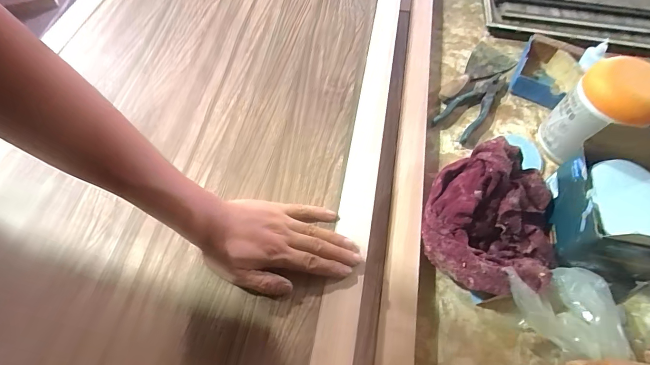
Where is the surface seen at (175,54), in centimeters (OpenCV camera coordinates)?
(-26.2, -22.4, 61.4)

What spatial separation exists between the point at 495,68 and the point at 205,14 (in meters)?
0.583

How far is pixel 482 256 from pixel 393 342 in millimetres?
156

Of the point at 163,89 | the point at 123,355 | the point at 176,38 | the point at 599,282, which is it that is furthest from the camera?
the point at 176,38

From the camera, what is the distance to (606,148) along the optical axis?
1.532ft

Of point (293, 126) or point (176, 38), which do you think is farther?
point (176, 38)

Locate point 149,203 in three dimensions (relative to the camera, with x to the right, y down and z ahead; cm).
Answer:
(-18.1, 2.2, 36.0)

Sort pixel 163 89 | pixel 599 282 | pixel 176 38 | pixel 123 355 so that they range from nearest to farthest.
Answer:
1. pixel 123 355
2. pixel 599 282
3. pixel 163 89
4. pixel 176 38

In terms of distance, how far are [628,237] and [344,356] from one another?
1.123 ft

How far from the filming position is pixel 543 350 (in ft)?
1.458

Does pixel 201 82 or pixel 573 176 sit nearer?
pixel 573 176

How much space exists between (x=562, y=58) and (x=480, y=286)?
0.529 m

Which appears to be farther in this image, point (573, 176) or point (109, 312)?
point (573, 176)

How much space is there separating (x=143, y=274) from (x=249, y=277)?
0.133 metres

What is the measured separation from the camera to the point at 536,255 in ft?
1.523

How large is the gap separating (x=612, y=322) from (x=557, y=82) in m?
0.491

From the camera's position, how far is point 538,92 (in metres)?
0.658

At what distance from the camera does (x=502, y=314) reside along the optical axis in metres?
0.465

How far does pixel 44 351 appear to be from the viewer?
380mm

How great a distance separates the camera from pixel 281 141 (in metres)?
0.521

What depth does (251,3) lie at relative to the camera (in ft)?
2.311

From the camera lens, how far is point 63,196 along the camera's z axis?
46.9 cm

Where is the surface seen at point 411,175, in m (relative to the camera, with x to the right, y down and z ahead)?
(0.134, -0.011, 0.541)
